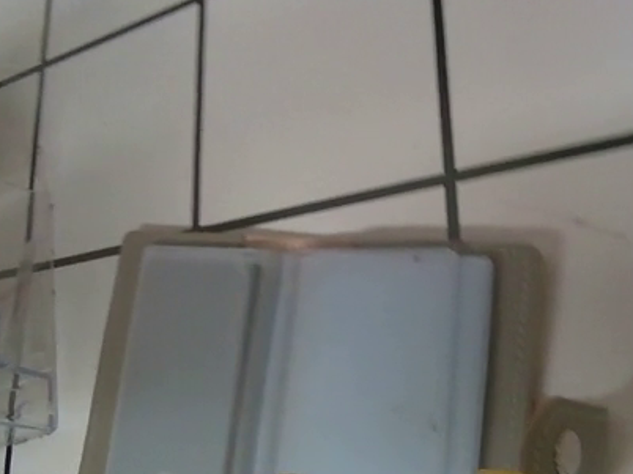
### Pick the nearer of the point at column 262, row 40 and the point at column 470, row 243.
the point at column 470, row 243

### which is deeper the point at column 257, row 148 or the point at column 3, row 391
the point at column 3, row 391

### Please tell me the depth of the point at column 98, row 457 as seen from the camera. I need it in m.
0.22 metres

